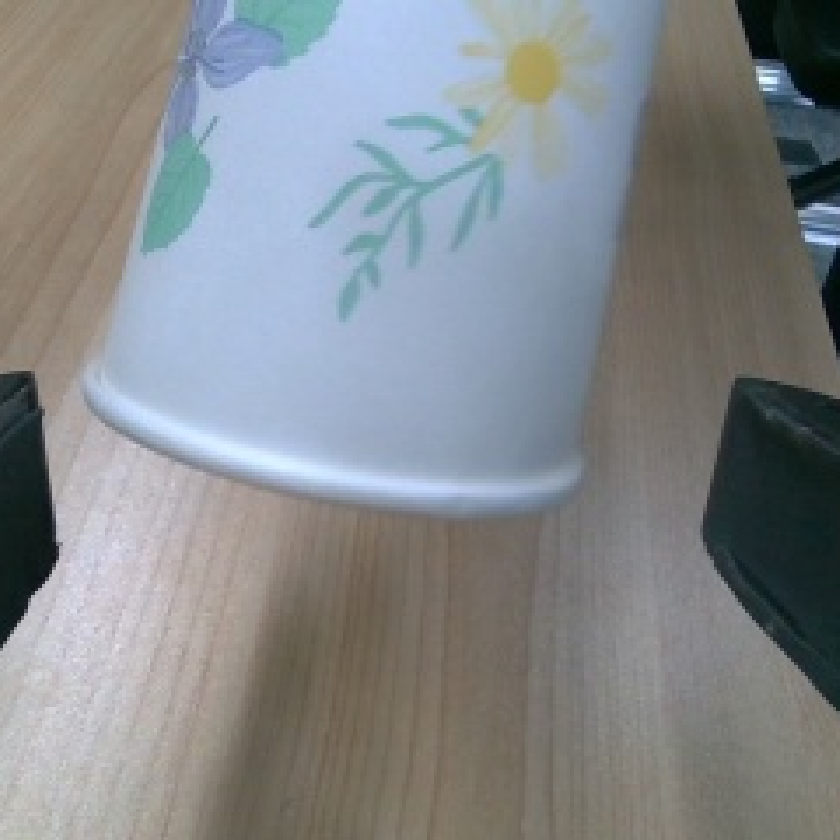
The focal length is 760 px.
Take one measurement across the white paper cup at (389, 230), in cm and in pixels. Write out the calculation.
Physical size ≈ 5.8 cm
Opposite edges: (149, 188), (611, 270)
Size in the image = √((611 - 149)² + (270 - 188)²) = 469 px
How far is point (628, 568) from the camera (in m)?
0.18
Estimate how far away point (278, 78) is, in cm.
8.3
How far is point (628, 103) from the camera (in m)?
0.09
